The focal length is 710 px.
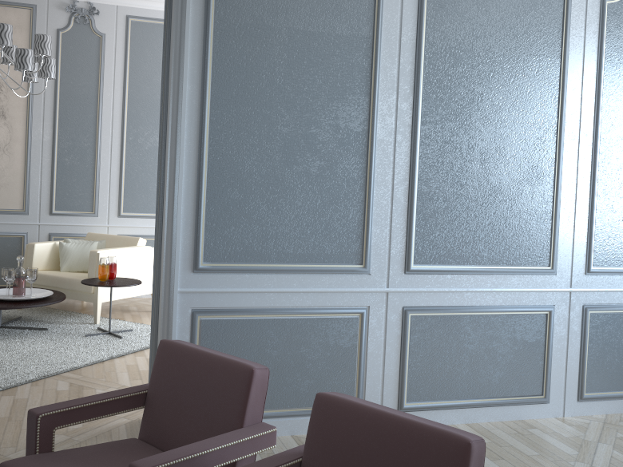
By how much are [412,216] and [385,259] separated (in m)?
0.24

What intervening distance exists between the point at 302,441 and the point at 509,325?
3.93 ft

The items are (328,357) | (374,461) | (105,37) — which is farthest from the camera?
(105,37)

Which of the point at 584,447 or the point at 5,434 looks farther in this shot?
the point at 584,447

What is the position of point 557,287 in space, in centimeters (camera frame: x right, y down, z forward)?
(126, 28, 365)

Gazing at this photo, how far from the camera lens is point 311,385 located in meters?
3.28

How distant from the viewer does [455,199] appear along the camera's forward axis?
11.2 feet

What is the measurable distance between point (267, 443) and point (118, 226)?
481 centimetres

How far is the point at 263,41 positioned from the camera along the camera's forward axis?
3069mm

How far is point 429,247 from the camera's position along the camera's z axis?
3.40m

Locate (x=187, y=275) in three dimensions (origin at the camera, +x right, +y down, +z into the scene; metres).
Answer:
(-0.53, 0.18, 3.06)

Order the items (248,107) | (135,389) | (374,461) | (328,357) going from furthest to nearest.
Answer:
(328,357), (248,107), (135,389), (374,461)

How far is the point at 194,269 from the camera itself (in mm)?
3057

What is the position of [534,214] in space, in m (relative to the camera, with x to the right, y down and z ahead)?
(1.12, -0.10, 3.57)

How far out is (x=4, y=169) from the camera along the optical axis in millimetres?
6133

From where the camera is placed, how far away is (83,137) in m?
6.31

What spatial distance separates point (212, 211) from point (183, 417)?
1.12 metres

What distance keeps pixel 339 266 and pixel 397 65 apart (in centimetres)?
98

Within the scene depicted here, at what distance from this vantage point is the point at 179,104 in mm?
2990

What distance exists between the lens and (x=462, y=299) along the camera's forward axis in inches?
137

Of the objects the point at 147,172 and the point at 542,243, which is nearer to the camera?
the point at 542,243

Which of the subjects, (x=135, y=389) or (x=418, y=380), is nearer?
(x=135, y=389)

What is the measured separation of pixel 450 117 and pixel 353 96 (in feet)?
1.67
